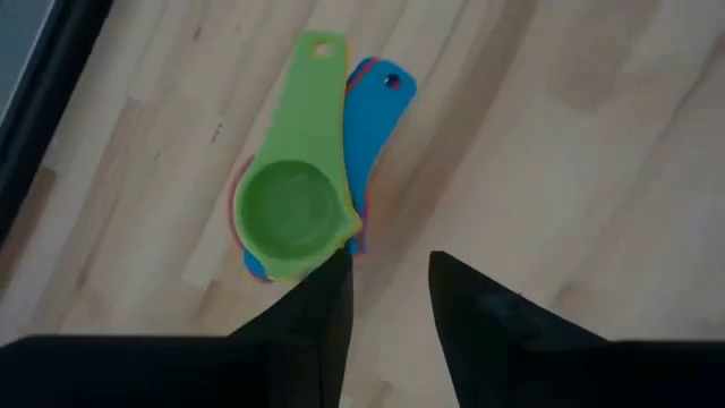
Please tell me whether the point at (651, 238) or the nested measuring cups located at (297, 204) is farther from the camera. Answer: The point at (651, 238)
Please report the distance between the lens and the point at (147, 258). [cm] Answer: Around 27.5 centimetres
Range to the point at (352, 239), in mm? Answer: Around 199 millimetres
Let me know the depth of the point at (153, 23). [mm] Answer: Around 258 millimetres
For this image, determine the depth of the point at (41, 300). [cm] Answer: Around 28.3 centimetres
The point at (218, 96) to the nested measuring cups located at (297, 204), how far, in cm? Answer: Around 11.7 centimetres
